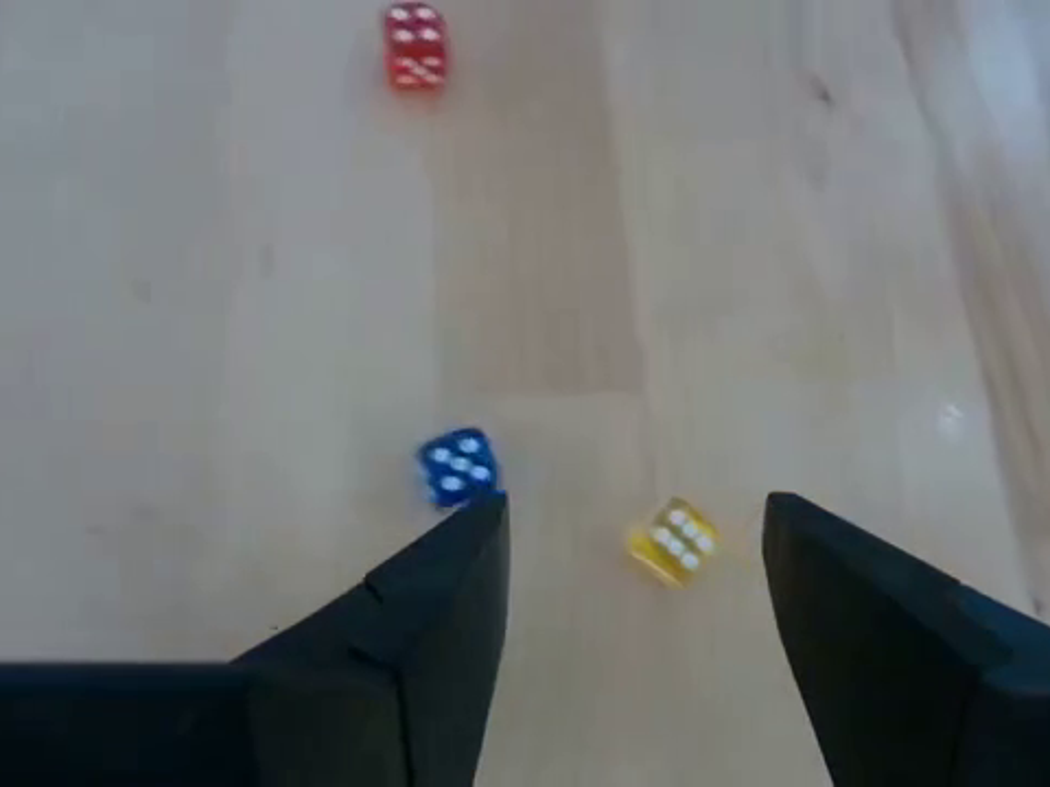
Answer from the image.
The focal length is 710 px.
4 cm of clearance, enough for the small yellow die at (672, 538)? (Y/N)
Y
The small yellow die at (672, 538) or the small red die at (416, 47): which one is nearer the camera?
small yellow die
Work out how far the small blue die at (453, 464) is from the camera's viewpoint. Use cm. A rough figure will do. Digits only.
14
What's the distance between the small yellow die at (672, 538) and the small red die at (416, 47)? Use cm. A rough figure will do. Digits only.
14
